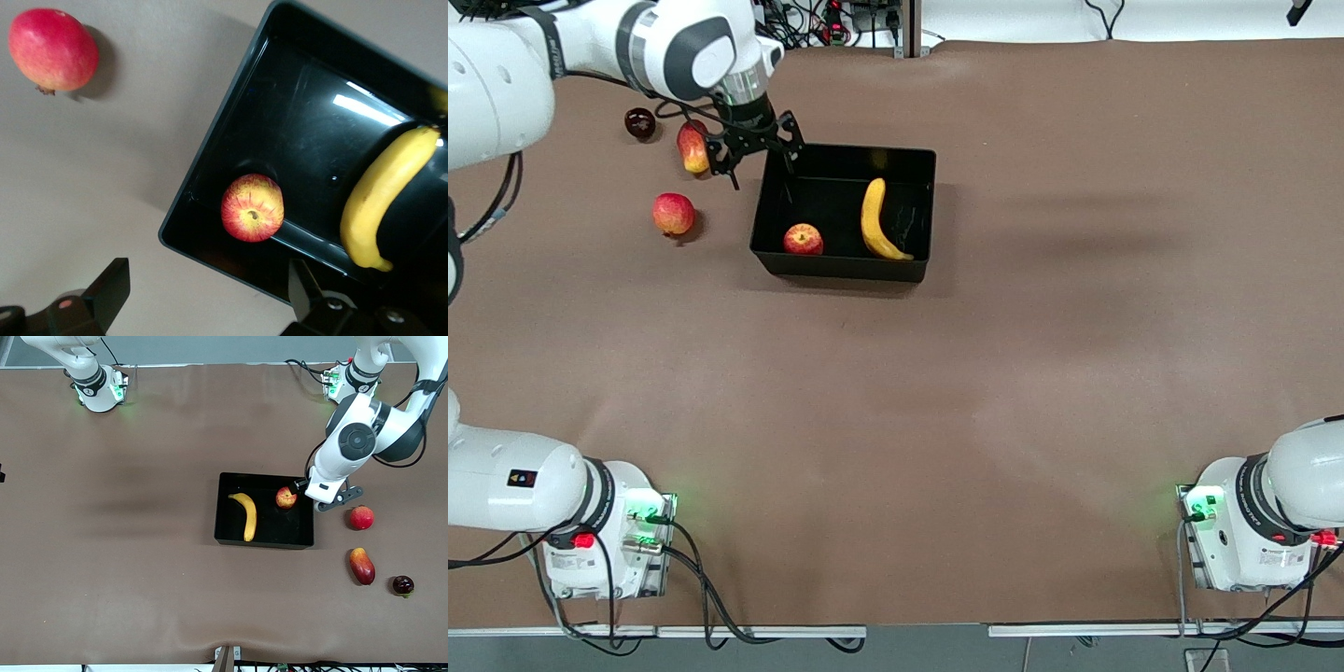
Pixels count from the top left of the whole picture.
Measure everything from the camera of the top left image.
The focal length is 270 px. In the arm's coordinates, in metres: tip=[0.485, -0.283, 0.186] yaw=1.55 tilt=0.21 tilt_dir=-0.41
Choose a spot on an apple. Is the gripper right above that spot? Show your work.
Apple: pixel (252, 208)
Spot straight below the gripper: (226, 191)
Offset right in the image ≈ 0.027 m
Offset up in the image ≈ -0.013 m
Image right, in the arm's axes = (cos(yaw), sin(yaw)) = (cos(1.55), sin(1.55)) = (0.021, 1.000)
Image up, in the arm's axes = (-sin(yaw), cos(yaw)) = (-1.000, 0.021)
Move = offset right × image right + offset up × image up = 0.027 × (0.021, 1.000) + (-0.013) × (-1.000, 0.021) = (0.014, 0.027) m
New position = tip + move = (0.485, -0.283) + (0.014, 0.027) = (0.499, -0.256) m
Distance to move = √(0.014² + 0.027²) = 0.030 m
Lined up (within 0.02 m)? 0.030 ≥ 0.02, so no
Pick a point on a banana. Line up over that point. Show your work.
Banana: pixel (381, 210)
Spot straight below the gripper: (226, 191)
Offset right in the image ≈ 0.174 m
Offset up in the image ≈ -0.024 m
Image right, in the arm's axes = (cos(yaw), sin(yaw)) = (cos(1.55), sin(1.55)) = (0.021, 1.000)
Image up, in the arm's axes = (-sin(yaw), cos(yaw)) = (-1.000, 0.021)
Move = offset right × image right + offset up × image up = 0.174 × (0.021, 1.000) + (-0.024) × (-1.000, 0.021) = (0.028, 0.173) m
New position = tip + move = (0.485, -0.283) + (0.028, 0.173) = (0.513, -0.110) m
Distance to move = √(0.028² + 0.173²) = 0.175 m
Lined up before the move (within 0.02 m)? 0.175 ≥ 0.02, so no
